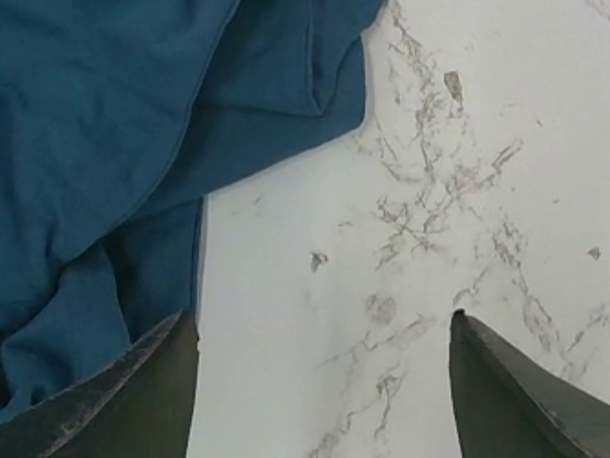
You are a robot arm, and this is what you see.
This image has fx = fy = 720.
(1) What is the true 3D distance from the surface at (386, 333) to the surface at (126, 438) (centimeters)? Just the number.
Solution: 19.8
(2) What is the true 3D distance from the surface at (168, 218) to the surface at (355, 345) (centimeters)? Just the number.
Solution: 9.0
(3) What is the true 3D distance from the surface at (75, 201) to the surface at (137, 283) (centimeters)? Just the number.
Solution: 4.2
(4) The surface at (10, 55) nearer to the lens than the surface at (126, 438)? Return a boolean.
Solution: false
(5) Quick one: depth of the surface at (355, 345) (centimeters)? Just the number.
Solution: 28.5
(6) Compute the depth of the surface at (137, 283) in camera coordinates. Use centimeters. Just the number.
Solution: 27.7
